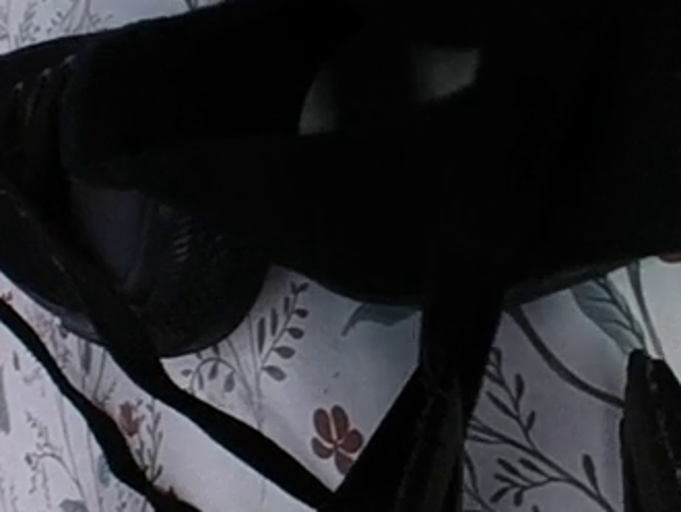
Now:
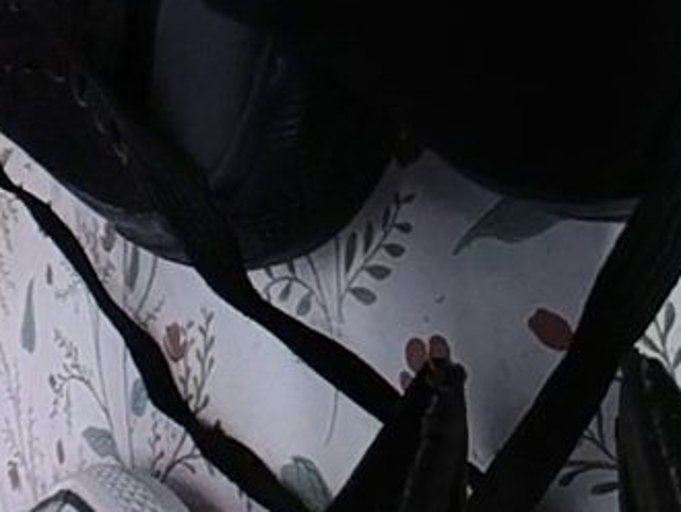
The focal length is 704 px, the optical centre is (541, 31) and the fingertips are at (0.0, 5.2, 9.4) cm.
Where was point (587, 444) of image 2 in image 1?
[466, 495]
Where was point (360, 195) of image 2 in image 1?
[250, 294]
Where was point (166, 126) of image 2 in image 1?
[87, 241]
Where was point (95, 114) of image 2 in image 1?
[33, 227]
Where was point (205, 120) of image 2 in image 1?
[116, 238]
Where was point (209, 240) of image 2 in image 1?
[128, 340]
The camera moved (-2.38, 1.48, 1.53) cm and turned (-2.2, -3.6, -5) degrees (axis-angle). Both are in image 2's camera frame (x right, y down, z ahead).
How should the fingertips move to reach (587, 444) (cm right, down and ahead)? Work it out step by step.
Match in image 1: (466, 495)
Lens distortion: too large to triangulate
Depth ~ 11.0 cm
Right of the camera ~ 0.8 cm
Down from the camera ~ 7.3 cm
From the fingertips = (right, down, depth) - fingertips = (0.8, 7.3, 11.0) - (0.0, 5.2, 9.4) = (0.8, 2.1, 1.6) cm
Is that point where the fingertips would close? no
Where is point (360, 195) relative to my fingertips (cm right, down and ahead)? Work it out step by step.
Match in image 1: (250, 294)
Lens distortion: too large to triangulate
Depth ~ 12.0 cm
Right of the camera ~ -3.2 cm
Down from the camera ~ 2.9 cm
From the fingertips = (right, down, depth) - fingertips = (-3.2, 2.9, 12.0) - (0.0, 5.2, 9.4) = (-3.2, -2.3, 2.6) cm
Is that point where the fingertips would close? no
